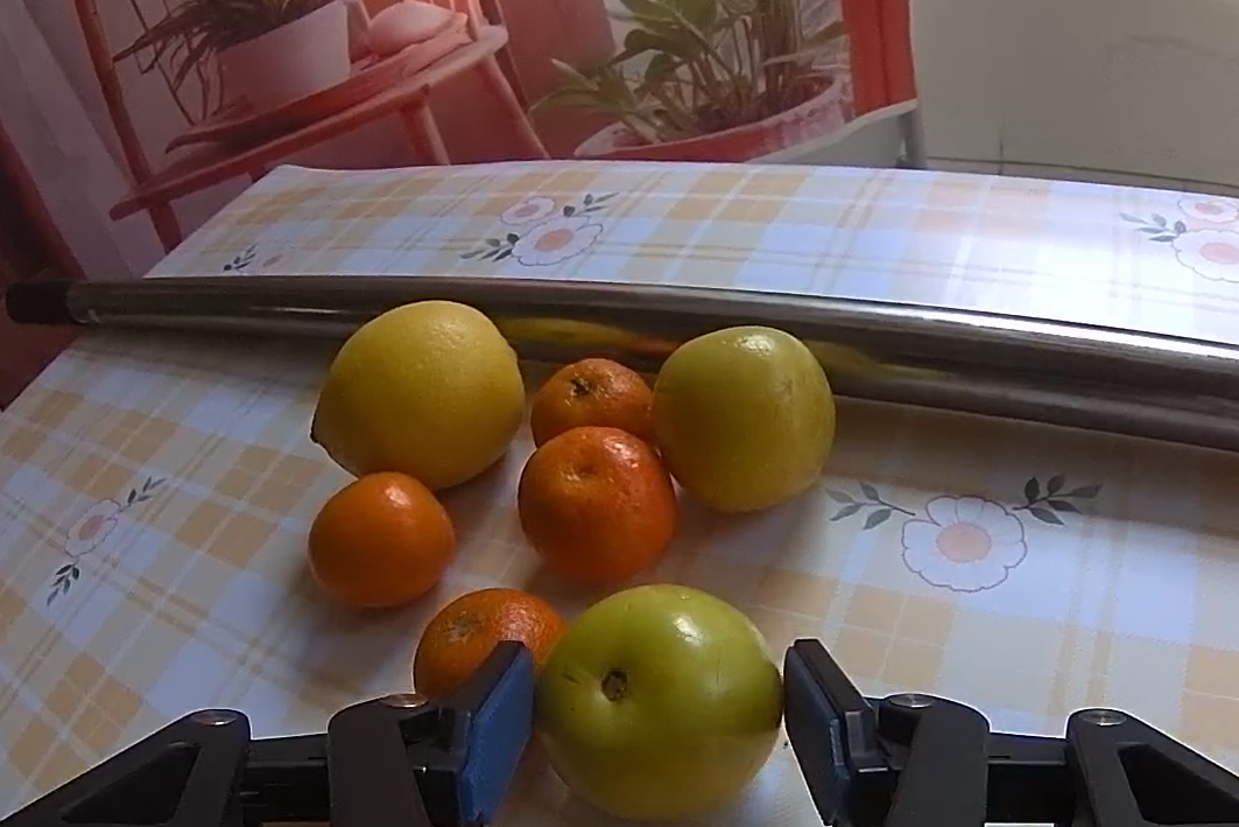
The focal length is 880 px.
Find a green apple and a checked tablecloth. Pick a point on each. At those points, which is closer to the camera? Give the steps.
Green apple: pixel (660, 700), depth: about 13.0 cm
Checked tablecloth: pixel (1225, 694), depth: about 15.5 cm
Depths: 13.0 < 15.5
Answer: green apple
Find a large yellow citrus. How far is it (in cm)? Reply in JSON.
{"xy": [421, 393], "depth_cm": 22.9}
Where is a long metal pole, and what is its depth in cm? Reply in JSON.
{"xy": [934, 350], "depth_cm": 22.0}
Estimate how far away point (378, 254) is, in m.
0.402
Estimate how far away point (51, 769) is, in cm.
21.6
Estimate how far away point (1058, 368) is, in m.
0.207
